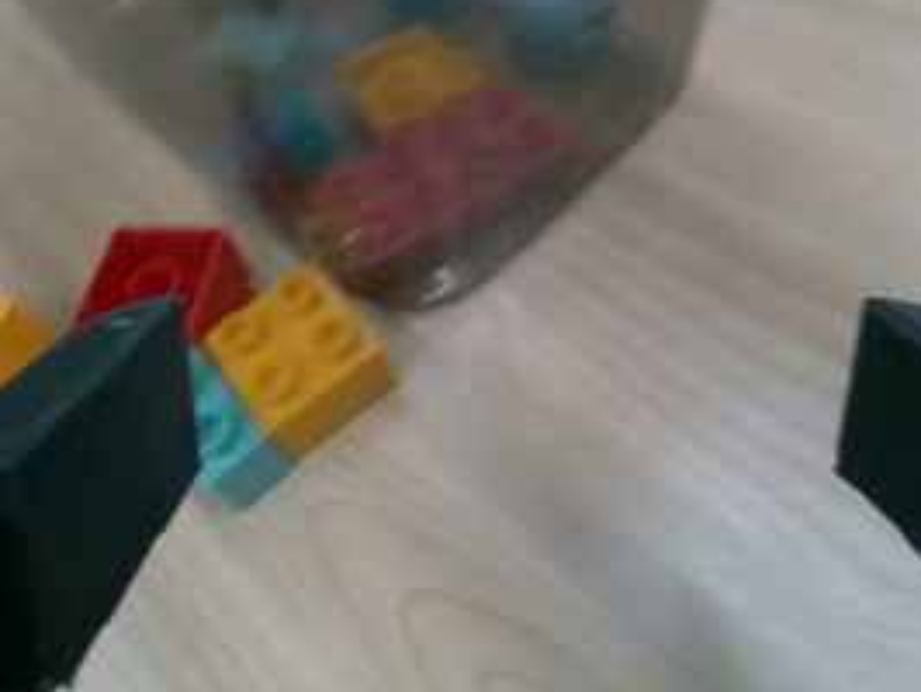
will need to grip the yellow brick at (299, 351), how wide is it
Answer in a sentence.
The estimated width of the yellow brick at (299, 351) is 0.030 metres.

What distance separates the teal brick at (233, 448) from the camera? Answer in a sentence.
The picture puts the teal brick at (233, 448) at a depth of 0.159 metres.

